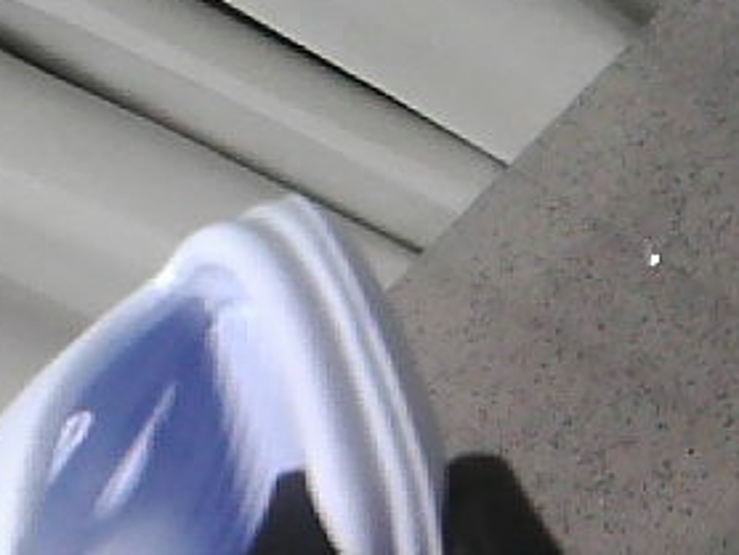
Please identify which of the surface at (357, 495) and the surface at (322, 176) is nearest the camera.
The surface at (357, 495)
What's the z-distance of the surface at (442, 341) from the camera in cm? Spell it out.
Sixty-two centimetres
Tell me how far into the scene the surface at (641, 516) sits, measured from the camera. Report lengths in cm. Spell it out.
Forty-three centimetres
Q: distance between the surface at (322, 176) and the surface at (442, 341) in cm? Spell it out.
Eleven centimetres
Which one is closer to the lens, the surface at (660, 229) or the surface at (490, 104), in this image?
The surface at (660, 229)
